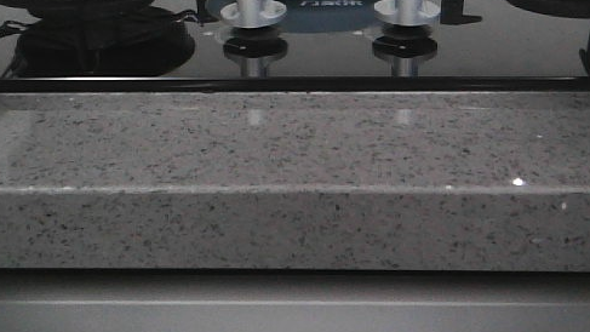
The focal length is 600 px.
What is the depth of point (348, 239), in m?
0.24
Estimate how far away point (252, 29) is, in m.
0.36
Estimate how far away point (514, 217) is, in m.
0.24
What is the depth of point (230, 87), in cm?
31.4
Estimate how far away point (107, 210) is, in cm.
23.8
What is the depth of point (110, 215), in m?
0.24
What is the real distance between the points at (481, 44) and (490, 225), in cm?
63.0
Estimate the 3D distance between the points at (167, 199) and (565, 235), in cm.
15.9
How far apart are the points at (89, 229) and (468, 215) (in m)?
0.15
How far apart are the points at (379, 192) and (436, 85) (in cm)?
9.6
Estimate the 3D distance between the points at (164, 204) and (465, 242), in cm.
12.2
